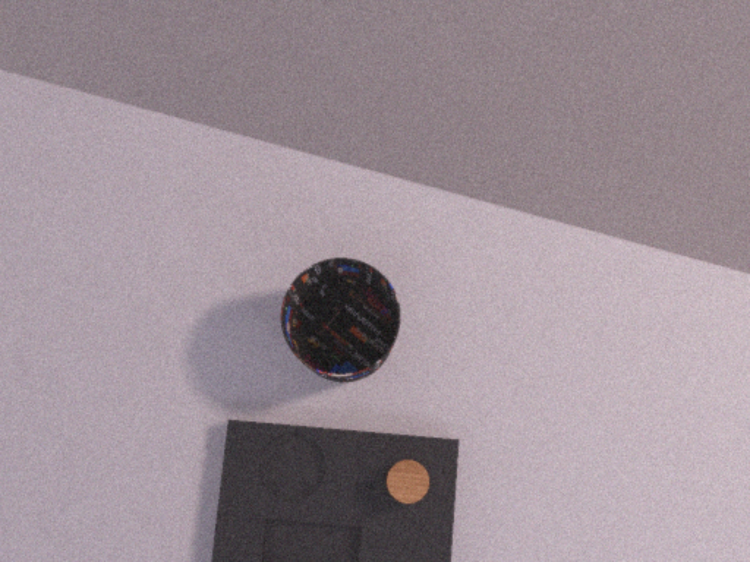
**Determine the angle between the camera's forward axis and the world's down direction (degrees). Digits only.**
12

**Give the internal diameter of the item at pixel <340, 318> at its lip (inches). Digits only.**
3.4

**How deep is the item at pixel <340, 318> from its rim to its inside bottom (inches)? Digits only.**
3.0

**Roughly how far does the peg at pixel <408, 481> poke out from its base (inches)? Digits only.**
1.1

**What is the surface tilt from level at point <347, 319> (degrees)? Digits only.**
0

